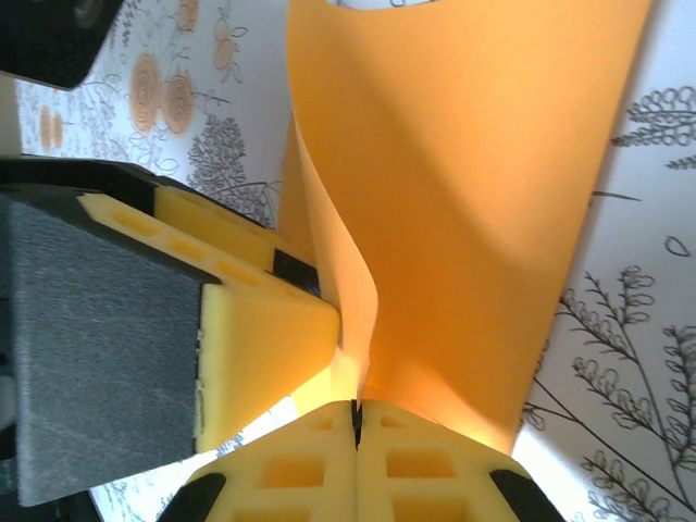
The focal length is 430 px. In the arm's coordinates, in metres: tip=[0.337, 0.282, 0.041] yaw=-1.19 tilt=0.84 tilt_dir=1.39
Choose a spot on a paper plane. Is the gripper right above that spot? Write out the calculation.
Paper plane: pixel (468, 218)
Where the gripper would land: (424, 391)
Offset right in the image ≈ 0.014 m
Offset up in the image ≈ 0.045 m
Image right, in the arm's axes = (cos(yaw), sin(yaw)) = (cos(-1.19), sin(-1.19)) = (0.372, -0.928)
Image up, in the arm's axes = (-sin(yaw), cos(yaw)) = (0.928, 0.372)
Move = offset right × image right + offset up × image up = 0.014 × (0.372, -0.928) + 0.045 × (0.928, 0.372) = (0.047, 0.004) m
Target = tip + move = (0.337, 0.282) + (0.047, 0.004) = (0.384, 0.286) m
Distance to move = √(0.047² + 0.004²) = 0.047 m
Lined up (within 0.02 m)? 0.047 ≥ 0.02, so no
